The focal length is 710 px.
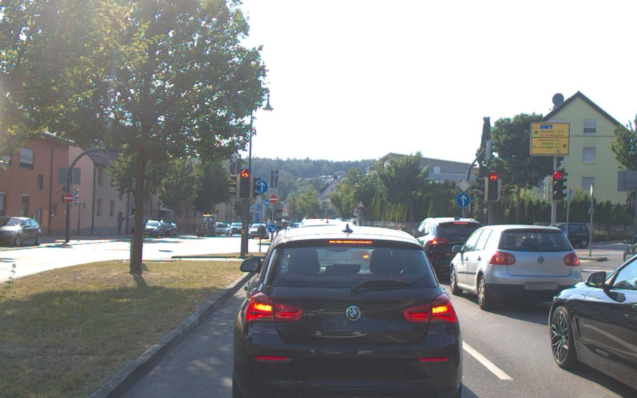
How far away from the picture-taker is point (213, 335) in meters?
9.31

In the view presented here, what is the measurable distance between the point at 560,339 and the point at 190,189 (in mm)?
71784

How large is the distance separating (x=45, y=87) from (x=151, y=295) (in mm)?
7013

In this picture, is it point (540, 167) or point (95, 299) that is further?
point (540, 167)

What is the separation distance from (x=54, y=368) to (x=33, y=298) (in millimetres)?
6489

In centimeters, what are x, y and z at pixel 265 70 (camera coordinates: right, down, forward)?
(-127, -296, 1716)

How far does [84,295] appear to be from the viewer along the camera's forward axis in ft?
42.4

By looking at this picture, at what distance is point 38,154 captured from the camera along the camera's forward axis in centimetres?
5016

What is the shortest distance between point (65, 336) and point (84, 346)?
29.2 inches

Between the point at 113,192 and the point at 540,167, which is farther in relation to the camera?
the point at 113,192

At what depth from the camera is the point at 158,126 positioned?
15376 mm

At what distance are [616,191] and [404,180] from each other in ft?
73.6

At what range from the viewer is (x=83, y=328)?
8818 millimetres

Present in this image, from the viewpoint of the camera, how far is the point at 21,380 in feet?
19.6

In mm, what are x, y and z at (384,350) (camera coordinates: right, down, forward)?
(444, 965, 4707)

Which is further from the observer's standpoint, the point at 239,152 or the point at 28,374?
the point at 239,152

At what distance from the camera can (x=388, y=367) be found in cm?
473

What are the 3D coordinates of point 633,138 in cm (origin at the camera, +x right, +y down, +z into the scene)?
(2582, -471, 5790)

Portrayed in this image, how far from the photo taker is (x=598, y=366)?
722cm

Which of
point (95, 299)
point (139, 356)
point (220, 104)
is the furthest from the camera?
point (220, 104)

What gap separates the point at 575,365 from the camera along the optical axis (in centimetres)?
735

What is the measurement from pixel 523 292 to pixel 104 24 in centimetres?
828

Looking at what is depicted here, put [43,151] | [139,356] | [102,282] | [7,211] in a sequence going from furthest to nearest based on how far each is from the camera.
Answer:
1. [43,151]
2. [7,211]
3. [102,282]
4. [139,356]
